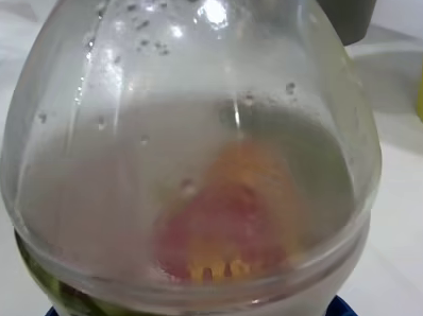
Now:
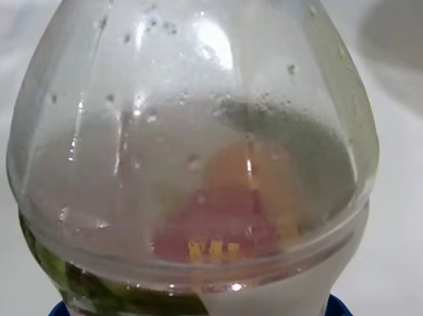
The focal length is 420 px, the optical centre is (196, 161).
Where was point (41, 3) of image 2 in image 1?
[13, 59]
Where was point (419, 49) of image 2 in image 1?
[379, 97]
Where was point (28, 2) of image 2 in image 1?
out of view
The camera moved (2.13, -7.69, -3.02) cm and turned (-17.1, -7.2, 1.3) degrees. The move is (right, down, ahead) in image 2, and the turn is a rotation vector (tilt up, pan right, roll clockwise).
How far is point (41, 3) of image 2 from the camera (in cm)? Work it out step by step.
Same point in image 1: (13, 59)
Lens distortion: small
Corrected for the turn = (13, 59) rotated by (17.1, 7.2, -1.3) degrees = (51, -76)
Shift in y = -76 - 3 = -79 px
Pixels from centre = -76 - 161 = -237 px
Depth = (focal length * move down - pixels from centre * move ahead) / shift = (420 * (-7.69) - (-237) * (-3.02)) / (-79) = (-3229.8 - 715.74) / (-79) = -3945.54 / (-79) = 49.9 cm
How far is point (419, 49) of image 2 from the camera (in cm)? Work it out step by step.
Same point in image 1: (379, 97)
Lens distortion: small
Corrected for the turn = (379, 97) rotated by (17.1, 7.2, -1.3) degrees = (466, -58)
Shift in y = -58 - 49 = -107 px
Pixels from centre = -58 - 161 = -219 px
Depth = (focal length * move down - pixels from centre * move ahead) / shift = (420 * (-7.69) - (-219) * (-3.02)) / (-107) = (-3229.8 - 661.38) / (-107) = -3891.18 / (-107) = 36.4 cm
